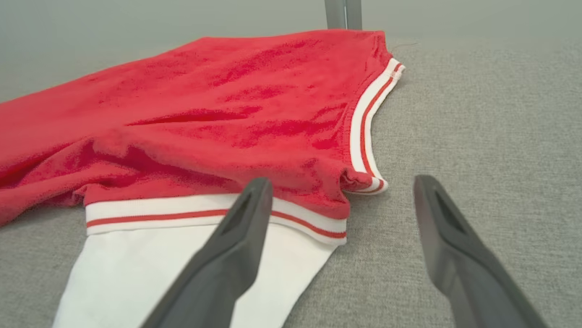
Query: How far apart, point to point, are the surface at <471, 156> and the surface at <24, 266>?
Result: 280 millimeters
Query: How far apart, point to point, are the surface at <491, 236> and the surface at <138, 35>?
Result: 892 millimeters
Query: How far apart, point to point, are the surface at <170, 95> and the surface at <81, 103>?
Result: 77 millimeters
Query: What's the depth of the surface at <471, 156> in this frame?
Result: 220 millimeters
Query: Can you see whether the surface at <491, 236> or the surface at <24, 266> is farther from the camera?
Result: the surface at <24, 266>
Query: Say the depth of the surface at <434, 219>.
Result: 86 millimeters
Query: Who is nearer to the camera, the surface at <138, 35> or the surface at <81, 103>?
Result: the surface at <81, 103>
